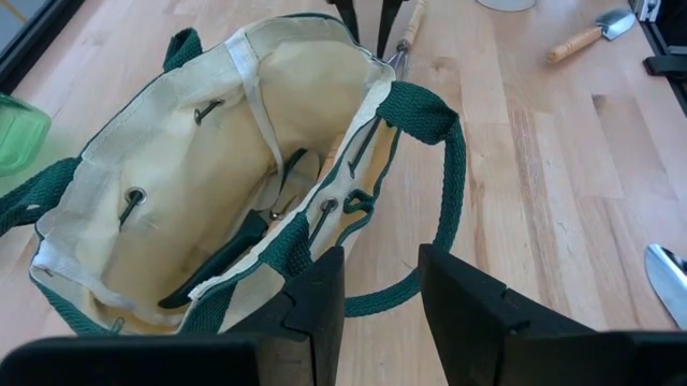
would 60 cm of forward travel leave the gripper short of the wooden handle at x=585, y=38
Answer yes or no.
no

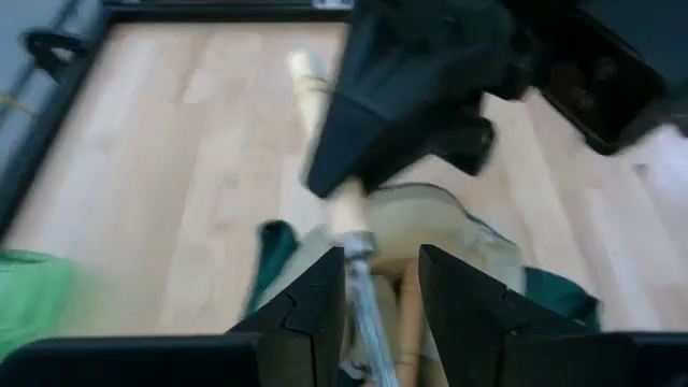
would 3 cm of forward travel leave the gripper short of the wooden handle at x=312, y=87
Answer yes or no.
yes

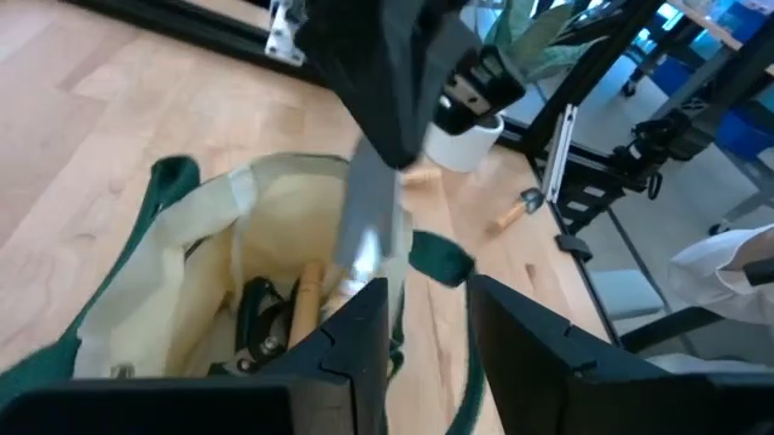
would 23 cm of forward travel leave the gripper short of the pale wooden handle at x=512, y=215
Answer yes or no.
yes

